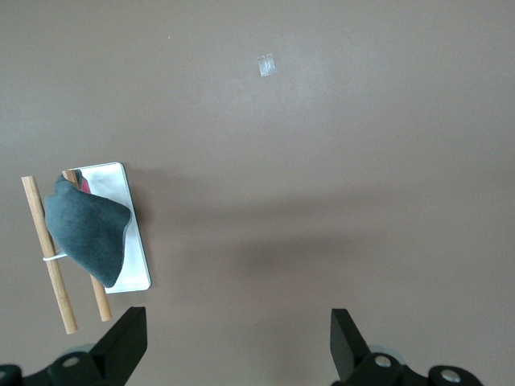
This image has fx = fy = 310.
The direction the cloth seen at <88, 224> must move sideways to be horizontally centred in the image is right.
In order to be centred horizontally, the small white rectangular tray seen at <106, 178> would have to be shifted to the right.
